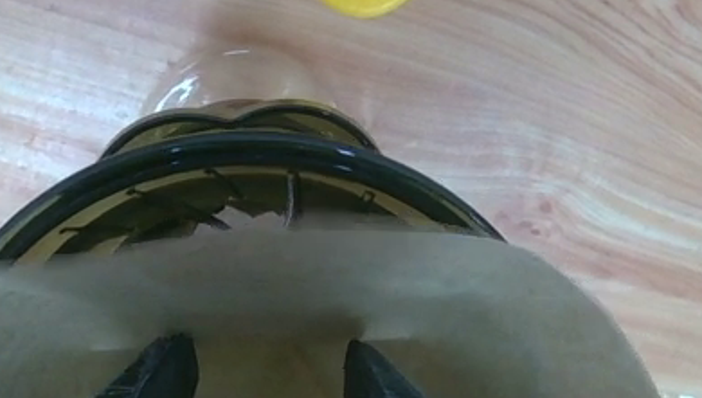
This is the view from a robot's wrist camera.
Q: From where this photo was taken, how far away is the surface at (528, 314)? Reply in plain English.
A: Roughly 5.2 in.
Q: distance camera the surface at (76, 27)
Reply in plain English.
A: 11.8 in or so.
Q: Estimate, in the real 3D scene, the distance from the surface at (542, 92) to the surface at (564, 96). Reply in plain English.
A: About 0.4 in.
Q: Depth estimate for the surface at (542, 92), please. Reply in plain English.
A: I'd say 13.0 in.
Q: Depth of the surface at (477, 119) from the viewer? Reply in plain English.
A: Depth: 13.0 in.
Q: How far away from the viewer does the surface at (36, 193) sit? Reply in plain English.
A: Estimated at 12.4 in.
